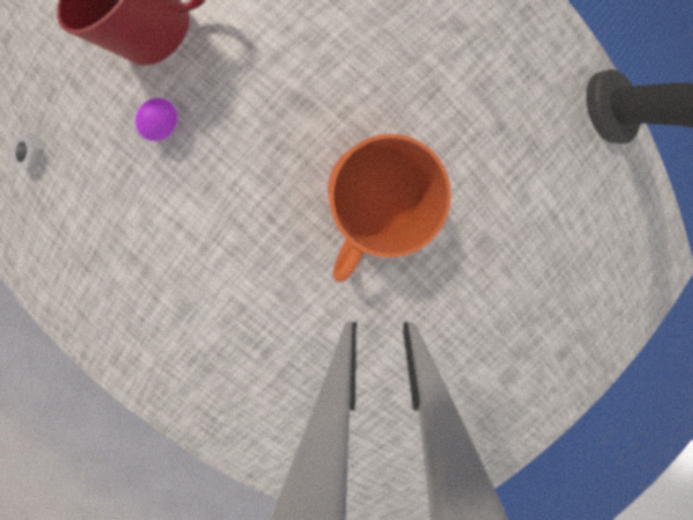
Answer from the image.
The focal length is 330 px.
The depth of the mug at pixel [386, 199] is 295 mm.
Relative to the camera, the ball at pixel [156, 119] sits at a depth of 229 mm.
The distance between the lens and point [459, 141] is 288 mm.
The mug at pixel [386, 199] and point [236, 157] are 141 mm apart.
